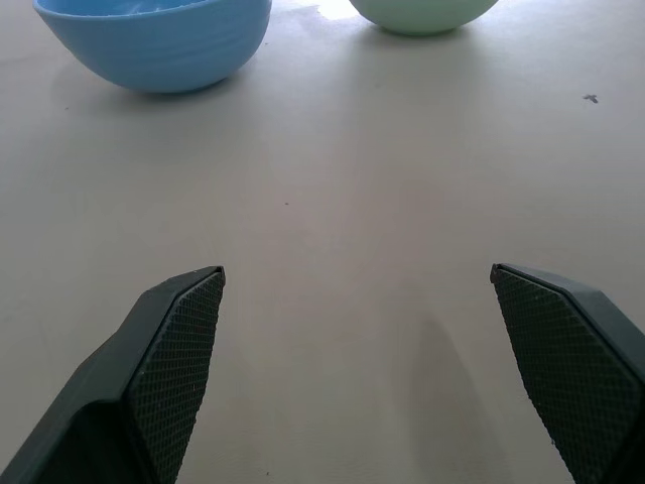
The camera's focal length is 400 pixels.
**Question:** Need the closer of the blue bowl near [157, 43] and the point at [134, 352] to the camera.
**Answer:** I'd say the point at [134, 352].

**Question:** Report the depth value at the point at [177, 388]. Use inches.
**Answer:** Estimated at 2.8 inches.

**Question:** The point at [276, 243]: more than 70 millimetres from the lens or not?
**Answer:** Yes.

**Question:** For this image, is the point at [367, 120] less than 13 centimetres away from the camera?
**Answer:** No.

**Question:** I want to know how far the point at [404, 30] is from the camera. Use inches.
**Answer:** Estimated at 10.3 inches.

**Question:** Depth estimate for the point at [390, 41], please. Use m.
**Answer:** Maybe 0.268 metres.

